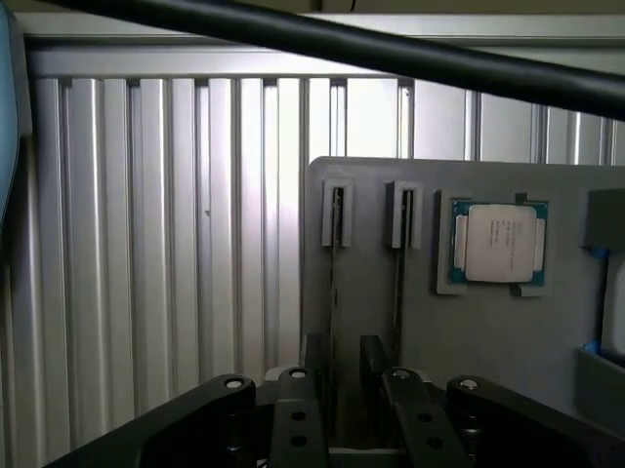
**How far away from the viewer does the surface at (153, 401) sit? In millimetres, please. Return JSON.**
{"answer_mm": 236}

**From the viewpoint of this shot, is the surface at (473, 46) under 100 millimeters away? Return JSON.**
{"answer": false}

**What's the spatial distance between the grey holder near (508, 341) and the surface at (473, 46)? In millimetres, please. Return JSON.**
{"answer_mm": 176}

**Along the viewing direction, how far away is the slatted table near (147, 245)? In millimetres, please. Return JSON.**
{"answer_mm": 230}

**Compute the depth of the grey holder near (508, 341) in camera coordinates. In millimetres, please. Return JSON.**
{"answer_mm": 223}

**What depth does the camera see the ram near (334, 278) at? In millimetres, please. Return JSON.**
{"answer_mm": 216}

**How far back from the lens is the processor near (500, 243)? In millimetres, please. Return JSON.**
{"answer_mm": 206}

